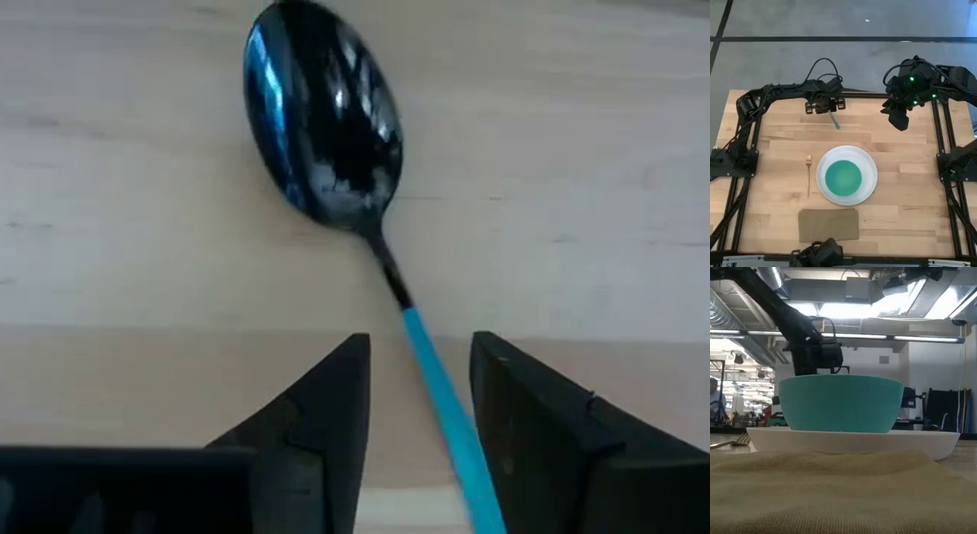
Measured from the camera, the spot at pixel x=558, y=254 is 13.4 cm away.
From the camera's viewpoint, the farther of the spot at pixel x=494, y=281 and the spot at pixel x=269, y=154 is the spot at pixel x=494, y=281.
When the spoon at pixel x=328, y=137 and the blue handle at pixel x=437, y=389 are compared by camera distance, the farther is the blue handle.
